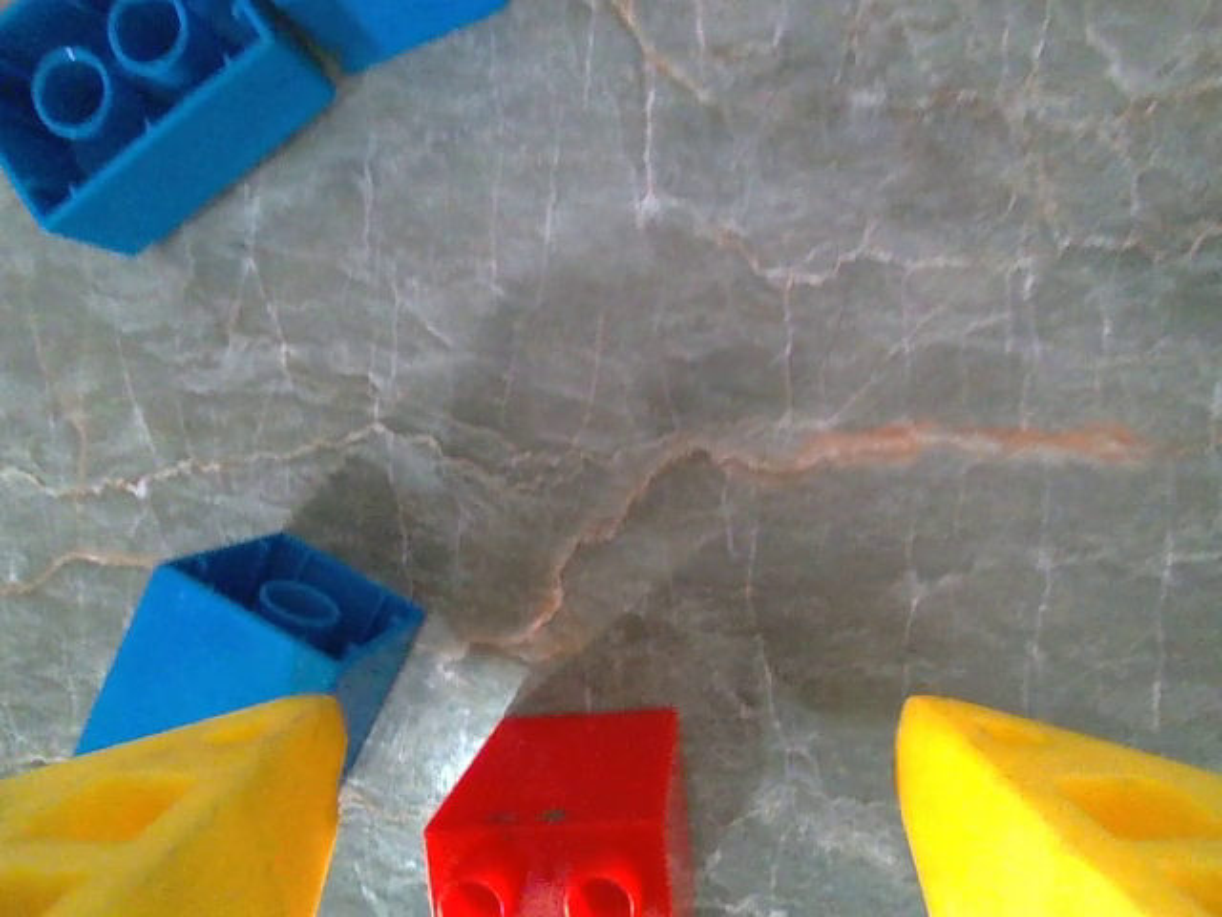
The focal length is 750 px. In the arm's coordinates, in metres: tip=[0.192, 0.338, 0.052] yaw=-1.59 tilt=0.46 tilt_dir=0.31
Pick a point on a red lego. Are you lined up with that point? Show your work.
Red lego: pixel (558, 812)
Where the gripper would land: (654, 651)
Offset right in the picture ≈ -0.009 m
Offset up in the picture ≈ -0.012 m
Picture right, in the arm's axes = (cos(yaw), sin(yaw)) = (cos(-1.59), sin(-1.59)) = (-0.019, -1.000)
Picture up, in the arm's axes = (-sin(yaw), cos(yaw)) = (1.000, -0.019)
Move = offset right * picture right + offset up * picture up = -0.009 * (-0.019, -1.000) + (-0.012) * (1.000, -0.019) = (-0.012, 0.009) m
Target = tip + move = (0.192, 0.338) + (-0.012, 0.009) = (0.180, 0.347) m
Length of the move = sqrt((-0.012)^2 + 0.009^2) = 0.015 m
Lined up (within 0.02 m)? 0.015 < 0.02, so yes
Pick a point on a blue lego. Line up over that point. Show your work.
Blue lego: pixel (251, 640)
Where the gripper would land: (654, 651)
Offset right in the picture ≈ -0.054 m
Offset up in the picture ≈ 0.008 m
Picture right, in the arm's axes = (cos(yaw), sin(yaw)) = (cos(-1.59), sin(-1.59)) = (-0.019, -1.000)
Picture up, in the arm's axes = (-sin(yaw), cos(yaw)) = (1.000, -0.019)
Move = offset right * picture right + offset up * picture up = -0.054 * (-0.019, -1.000) + 0.008 * (1.000, -0.019) = (0.009, 0.054) m
Target = tip + move = (0.192, 0.338) + (0.009, 0.054) = (0.201, 0.392) m
Length of the move = sqrt(0.009^2 + 0.054^2) = 0.055 m
Lined up before the move (within 0.02 m)? 0.055 >= 0.02, so no
